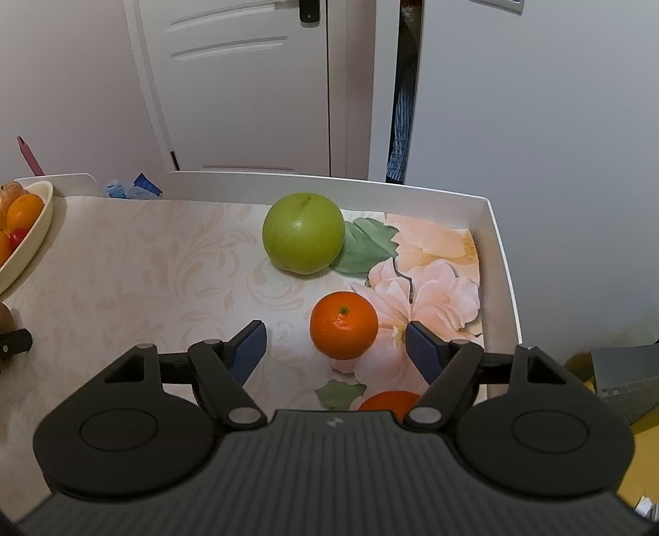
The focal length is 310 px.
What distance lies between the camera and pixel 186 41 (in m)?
0.85

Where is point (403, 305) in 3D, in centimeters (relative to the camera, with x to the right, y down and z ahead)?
(4.4, 3.1, 18.8)

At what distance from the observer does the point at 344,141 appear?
1114 mm

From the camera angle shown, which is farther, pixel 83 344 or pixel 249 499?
pixel 83 344

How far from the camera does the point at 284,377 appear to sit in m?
0.16

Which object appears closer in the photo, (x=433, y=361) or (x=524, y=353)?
(x=524, y=353)

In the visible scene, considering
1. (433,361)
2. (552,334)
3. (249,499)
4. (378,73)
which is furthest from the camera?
(552,334)

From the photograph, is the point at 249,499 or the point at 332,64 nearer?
the point at 249,499

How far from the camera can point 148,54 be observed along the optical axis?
891 mm

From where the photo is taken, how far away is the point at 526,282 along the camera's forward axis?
37.6cm

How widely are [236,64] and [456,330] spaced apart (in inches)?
44.90

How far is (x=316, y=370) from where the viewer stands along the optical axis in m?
0.16

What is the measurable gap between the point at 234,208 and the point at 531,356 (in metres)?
0.23

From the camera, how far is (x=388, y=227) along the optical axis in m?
0.22

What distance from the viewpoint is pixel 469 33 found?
6.84 inches

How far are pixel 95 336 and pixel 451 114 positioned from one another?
1.093 ft

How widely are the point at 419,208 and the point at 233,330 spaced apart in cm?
15.3

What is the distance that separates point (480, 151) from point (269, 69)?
953 millimetres

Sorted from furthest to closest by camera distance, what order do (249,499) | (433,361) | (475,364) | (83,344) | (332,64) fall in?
(332,64)
(83,344)
(433,361)
(475,364)
(249,499)

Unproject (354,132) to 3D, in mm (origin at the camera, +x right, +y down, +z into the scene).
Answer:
(81, -457, 1079)

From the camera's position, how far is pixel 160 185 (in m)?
1.31

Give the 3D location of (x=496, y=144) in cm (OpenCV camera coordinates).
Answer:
(15.1, -10.1, 24.1)

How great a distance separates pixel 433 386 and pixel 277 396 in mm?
107
